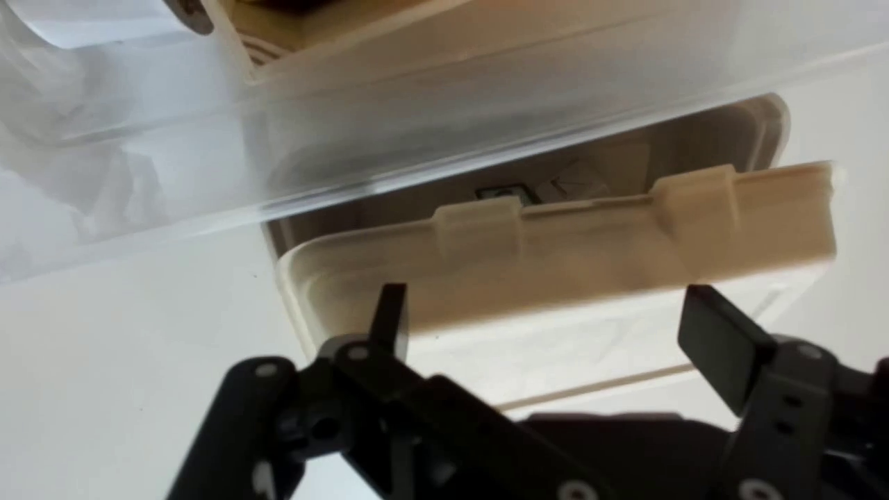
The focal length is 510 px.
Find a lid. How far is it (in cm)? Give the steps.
Position in the image: (583, 270)
Endpoints: (296, 331), (834, 253)
Size in the image = √((834 - 296)² + (331 - 253)²) = 544 px
Physical size ≈ 20.4 cm
Distance from the camera = focal length × physical size / size in the image = 510 × 20.4 / 544 = 19.1 cm
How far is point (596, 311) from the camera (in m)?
0.185
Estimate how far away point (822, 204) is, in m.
0.196
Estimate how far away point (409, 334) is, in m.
0.172
